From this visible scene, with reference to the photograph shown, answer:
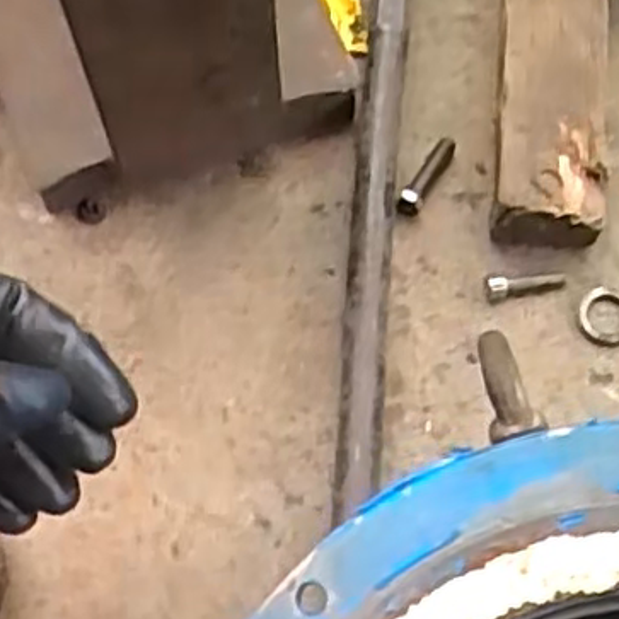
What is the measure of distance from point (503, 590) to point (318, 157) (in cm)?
37.5

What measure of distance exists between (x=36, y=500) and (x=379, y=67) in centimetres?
36.8

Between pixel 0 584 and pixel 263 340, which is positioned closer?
pixel 0 584

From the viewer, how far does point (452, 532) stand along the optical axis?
0.360 m

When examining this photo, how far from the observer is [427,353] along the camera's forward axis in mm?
609

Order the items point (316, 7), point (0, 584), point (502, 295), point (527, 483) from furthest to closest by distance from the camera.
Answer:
1. point (316, 7)
2. point (502, 295)
3. point (0, 584)
4. point (527, 483)

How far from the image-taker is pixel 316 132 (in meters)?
0.673

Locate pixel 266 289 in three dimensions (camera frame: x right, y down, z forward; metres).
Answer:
(-0.025, -0.012, 0.639)

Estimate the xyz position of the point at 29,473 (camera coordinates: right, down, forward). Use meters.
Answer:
(-0.103, 0.061, 0.396)

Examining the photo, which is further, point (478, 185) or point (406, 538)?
point (478, 185)

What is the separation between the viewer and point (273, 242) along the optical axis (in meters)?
0.652

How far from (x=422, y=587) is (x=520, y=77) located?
36.7 centimetres

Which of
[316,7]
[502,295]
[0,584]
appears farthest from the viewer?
[316,7]

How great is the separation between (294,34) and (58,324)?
1.060 ft

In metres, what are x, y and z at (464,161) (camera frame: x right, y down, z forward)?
(0.098, -0.094, 0.663)

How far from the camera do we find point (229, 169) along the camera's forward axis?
26.05 inches

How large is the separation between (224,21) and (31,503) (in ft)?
0.860

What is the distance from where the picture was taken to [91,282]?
639mm

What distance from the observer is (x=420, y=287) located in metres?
0.629

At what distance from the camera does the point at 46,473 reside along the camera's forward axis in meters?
0.392

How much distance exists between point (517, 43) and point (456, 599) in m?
0.393

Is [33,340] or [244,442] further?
[244,442]

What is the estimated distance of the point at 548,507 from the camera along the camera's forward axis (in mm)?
356
